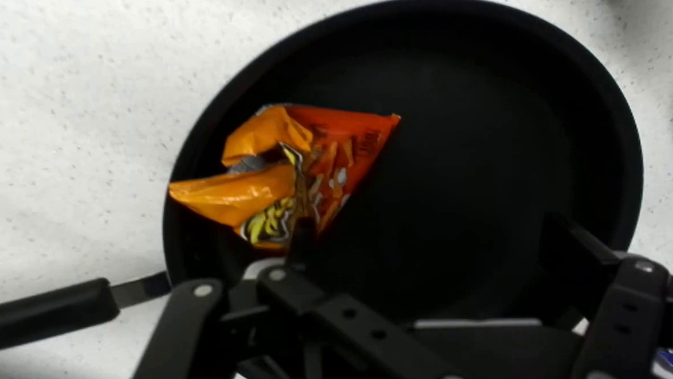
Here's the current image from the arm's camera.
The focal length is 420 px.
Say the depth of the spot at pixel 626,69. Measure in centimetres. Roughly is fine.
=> approximately 27 centimetres
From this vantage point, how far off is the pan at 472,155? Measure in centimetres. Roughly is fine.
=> approximately 28 centimetres
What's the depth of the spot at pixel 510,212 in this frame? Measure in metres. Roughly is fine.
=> approximately 0.30 metres
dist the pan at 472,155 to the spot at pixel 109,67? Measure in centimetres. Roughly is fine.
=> approximately 23 centimetres
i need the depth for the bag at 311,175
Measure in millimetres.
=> approximately 219 millimetres
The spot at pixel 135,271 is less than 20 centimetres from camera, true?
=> no
